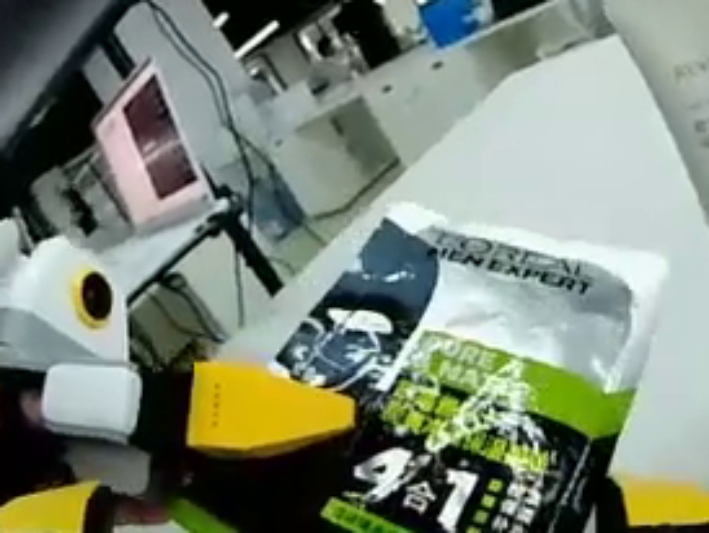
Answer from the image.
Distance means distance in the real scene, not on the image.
Prompt: how far is it pixel x=353, y=166 to pixel x=410, y=379
No need to be exact.
Response: 151 in.

Prompt: Find the real distance, not the image one, between pixel x=122, y=117 and pixel x=448, y=184. No need to be exact.
Response: 21 in.

Prompt: Checking: how far is pixel x=192, y=433 from pixel x=417, y=138? No need to be exact.
Response: 117 in.

Prompt: how far away is pixel x=353, y=166 from the camera in this shot
No need to be exact.
Response: 154 in.

Prompt: Tell me how far into the scene pixel x=376, y=265 sits, measured from the camera. No need to be exact.
Response: 7 in.

Prompt: Is it more than 60 in from the camera to pixel x=448, y=184? (Y/N)
Response: N.

Prompt: Which one is deeper in the image, pixel x=122, y=117 or pixel x=192, y=433?
Response: Pixel x=122, y=117.

Prompt: Pixel x=417, y=138: more than 280 in from the lens or not? (Y/N)
Response: N.

